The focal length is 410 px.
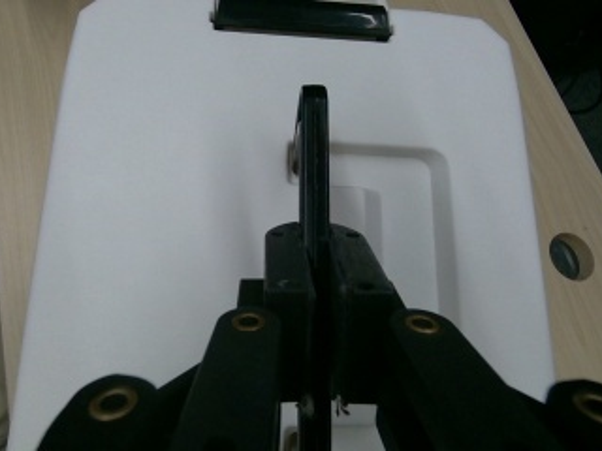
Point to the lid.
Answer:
(155, 188)

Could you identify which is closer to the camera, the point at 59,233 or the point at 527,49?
the point at 59,233

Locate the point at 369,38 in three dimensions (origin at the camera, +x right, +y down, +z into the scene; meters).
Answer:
(0.027, -0.075, 0.165)

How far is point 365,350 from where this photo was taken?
0.250ft

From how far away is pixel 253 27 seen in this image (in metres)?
0.156

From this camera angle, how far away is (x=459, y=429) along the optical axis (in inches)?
1.97

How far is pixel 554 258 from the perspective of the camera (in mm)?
438

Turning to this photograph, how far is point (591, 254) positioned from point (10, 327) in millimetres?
545

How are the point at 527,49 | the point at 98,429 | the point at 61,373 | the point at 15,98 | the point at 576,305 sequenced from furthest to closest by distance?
the point at 527,49 > the point at 576,305 > the point at 15,98 > the point at 61,373 > the point at 98,429

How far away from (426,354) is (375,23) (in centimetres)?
14.0

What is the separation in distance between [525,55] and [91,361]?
572 mm

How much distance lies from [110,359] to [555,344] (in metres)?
0.416

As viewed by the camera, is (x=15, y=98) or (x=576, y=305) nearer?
(x=15, y=98)

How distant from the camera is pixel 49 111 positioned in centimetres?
36.0

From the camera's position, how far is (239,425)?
49 millimetres

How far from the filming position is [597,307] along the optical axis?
0.423 metres

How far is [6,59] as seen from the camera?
367 mm

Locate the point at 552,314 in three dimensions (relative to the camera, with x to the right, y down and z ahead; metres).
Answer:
(0.239, 0.086, 0.408)
